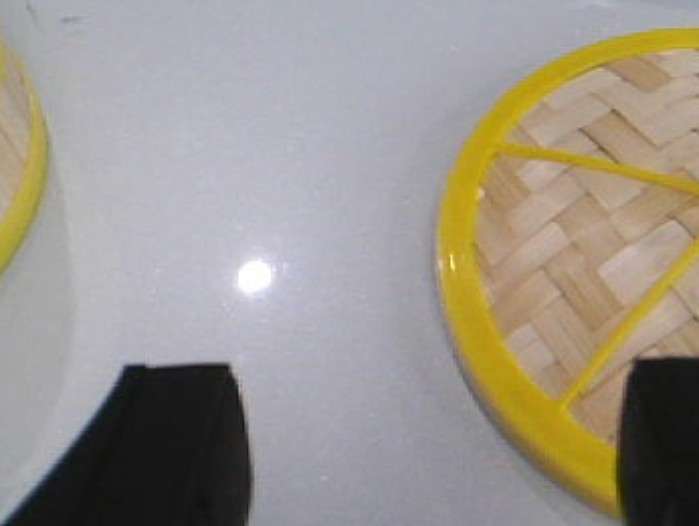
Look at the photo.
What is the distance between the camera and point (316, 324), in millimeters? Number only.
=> 388
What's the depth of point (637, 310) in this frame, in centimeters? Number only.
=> 34.0
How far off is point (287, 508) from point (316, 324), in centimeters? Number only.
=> 7.0
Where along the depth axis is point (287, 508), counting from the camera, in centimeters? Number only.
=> 35.2
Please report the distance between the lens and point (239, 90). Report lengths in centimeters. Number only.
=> 45.7
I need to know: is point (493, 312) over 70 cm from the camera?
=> No.
